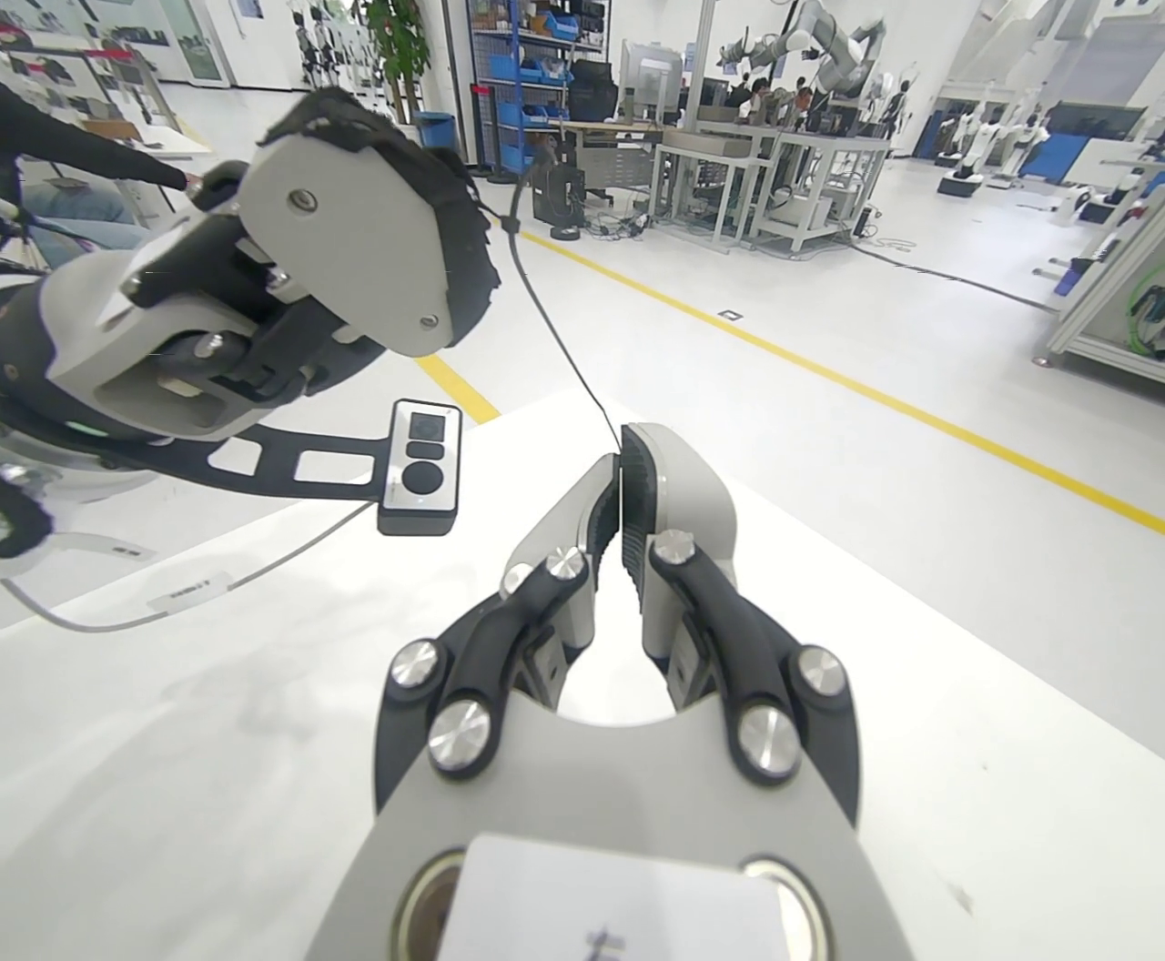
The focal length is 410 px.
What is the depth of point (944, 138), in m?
5.367
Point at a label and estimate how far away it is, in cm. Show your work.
Pixel: (528, 899)
Edge pixels: (454, 897), (778, 897)
Span in the image = 778 - 454 = 324 px
Real span ≈ 3.4 cm
Distance from the camera = focal length * real span / span in the image = 410 * 3.4 / 324 = 4.3 cm
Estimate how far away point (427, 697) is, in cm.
6.3
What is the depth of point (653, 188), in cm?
369.6
